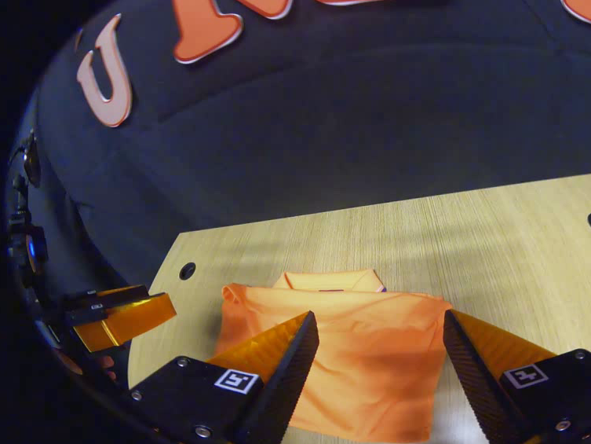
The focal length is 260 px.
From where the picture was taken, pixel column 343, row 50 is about 217 millimetres away.
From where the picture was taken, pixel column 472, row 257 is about 278 millimetres away.
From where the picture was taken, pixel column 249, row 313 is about 374 millimetres away.
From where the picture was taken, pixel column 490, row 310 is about 214 millimetres away.
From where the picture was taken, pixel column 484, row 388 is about 54 millimetres away.
